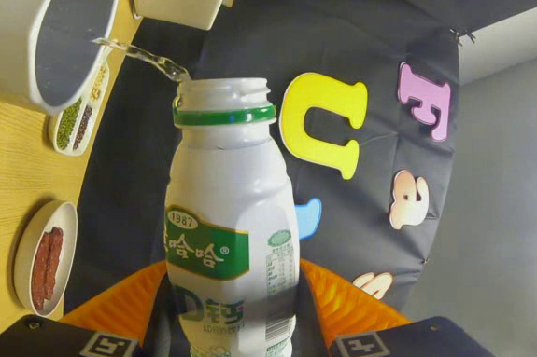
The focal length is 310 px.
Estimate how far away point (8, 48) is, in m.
0.07
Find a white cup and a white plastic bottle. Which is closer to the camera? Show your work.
White cup: pixel (2, 6), depth ≈ 6.8 cm
White plastic bottle: pixel (230, 231), depth ≈ 9.3 cm
Compare the depths: 6.8 < 9.3
Answer: white cup
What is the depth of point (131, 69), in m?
0.78
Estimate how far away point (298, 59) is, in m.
0.97
